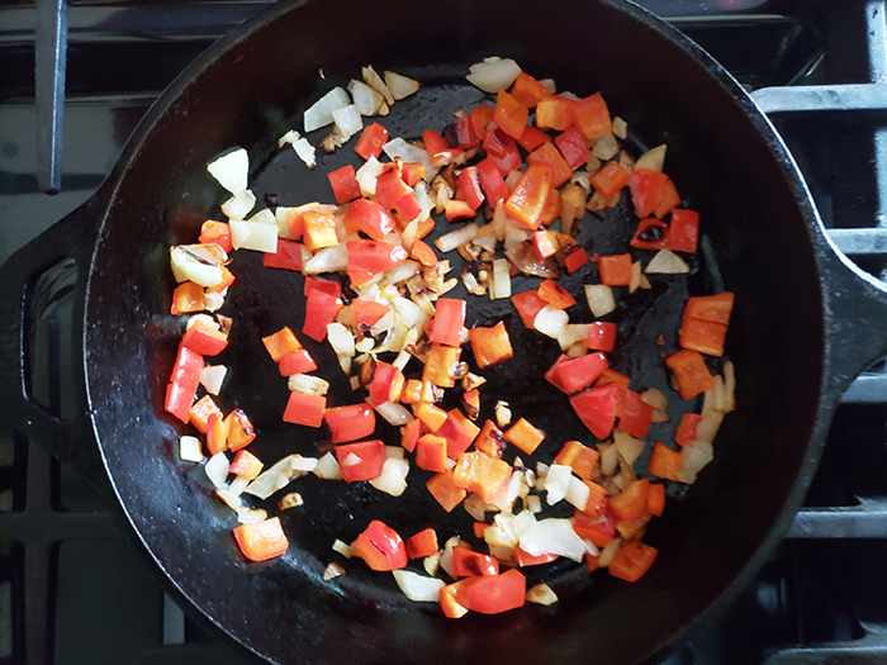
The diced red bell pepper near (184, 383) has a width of 11 millimetres.
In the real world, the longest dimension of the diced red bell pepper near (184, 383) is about 26 millimetres.
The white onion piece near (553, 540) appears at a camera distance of 272 millimetres.
